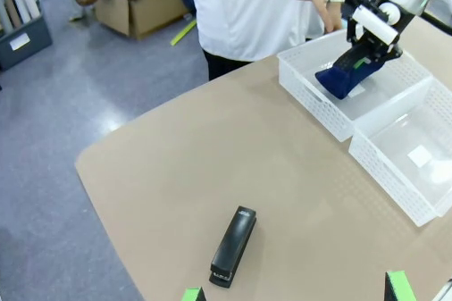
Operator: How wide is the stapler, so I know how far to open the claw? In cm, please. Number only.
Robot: 3.4
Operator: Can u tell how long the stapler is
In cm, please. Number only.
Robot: 11.9
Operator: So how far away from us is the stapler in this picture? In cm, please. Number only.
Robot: 44.5
